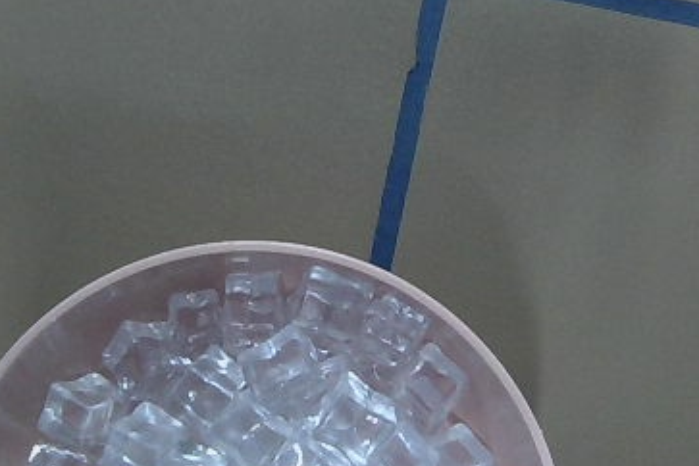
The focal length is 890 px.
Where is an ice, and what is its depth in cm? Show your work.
Location: (76, 414)
Edge pixels: (67, 444), (90, 374)
Apparent size = sqrt((90 - 67)^2 + (444 - 374)^2) = 74 px
Real size: about 2.6 cm
Depth = focal length * real size / apparent size = 890 * 2.6 / 74 = 31.3 cm
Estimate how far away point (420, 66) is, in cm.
37.7
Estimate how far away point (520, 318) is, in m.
0.377
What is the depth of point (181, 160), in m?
0.378
